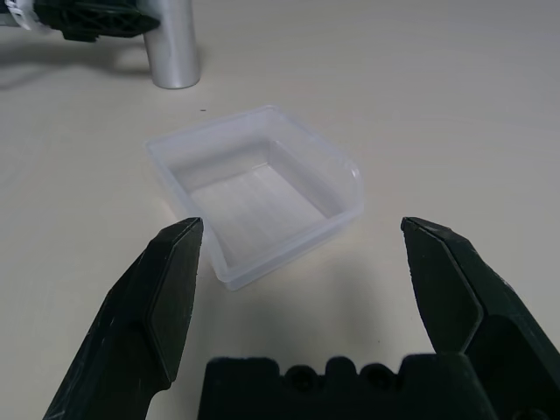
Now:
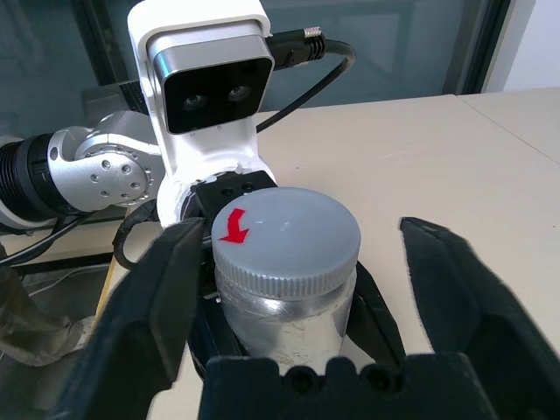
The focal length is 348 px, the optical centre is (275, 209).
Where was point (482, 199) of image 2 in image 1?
[337, 42]
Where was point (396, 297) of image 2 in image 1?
[280, 92]
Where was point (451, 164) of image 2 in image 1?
[310, 27]
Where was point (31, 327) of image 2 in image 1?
out of view
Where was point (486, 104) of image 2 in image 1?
out of view
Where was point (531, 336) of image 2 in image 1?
on the gripper
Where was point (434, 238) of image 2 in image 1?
on the gripper
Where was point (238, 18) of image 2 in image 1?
out of view
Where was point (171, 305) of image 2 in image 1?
on the gripper
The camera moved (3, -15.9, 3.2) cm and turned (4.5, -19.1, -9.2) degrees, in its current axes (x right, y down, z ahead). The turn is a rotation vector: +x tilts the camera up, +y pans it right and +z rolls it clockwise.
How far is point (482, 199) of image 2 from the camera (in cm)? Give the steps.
In image 1: (337, 42)
Lens distortion: small
Corrected for the turn = (337, 42) rotated by (-4.5, 19.1, 9.2) degrees = (492, 77)
Shift in y = 77 - 199 = -122 px
Pixels from centre = 77 - 209 = -132 px
Depth = (focal length * move down - pixels from centre * move ahead) / shift = (348 * (-15.9) - (-132) * 3.2) / (-122) = (-5533.2 - (-422.4)) / (-122) = -5110.8 / (-122) = 41.9 cm
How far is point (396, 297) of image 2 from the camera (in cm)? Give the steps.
In image 1: (280, 92)
Lens distortion: small
Corrected for the turn = (280, 92) rotated by (-4.5, 19.1, 9.2) degrees = (417, 127)
Shift in y = 127 - 297 = -170 px
Pixels from centre = 127 - 209 = -82 px
Depth = (focal length * move down - pixels from centre * move ahead) / shift = (348 * (-15.9) - (-82) * 3.2) / (-170) = (-5533.2 - (-262.4)) / (-170) = -5270.8 / (-170) = 31.0 cm
